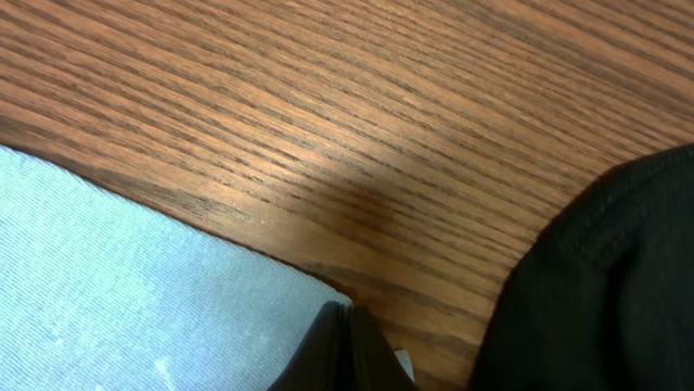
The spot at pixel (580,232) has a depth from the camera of 0.10 m.
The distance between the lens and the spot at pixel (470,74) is 0.11 m.
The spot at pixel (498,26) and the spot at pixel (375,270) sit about 0.08 m from each other.
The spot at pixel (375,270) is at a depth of 0.10 m.
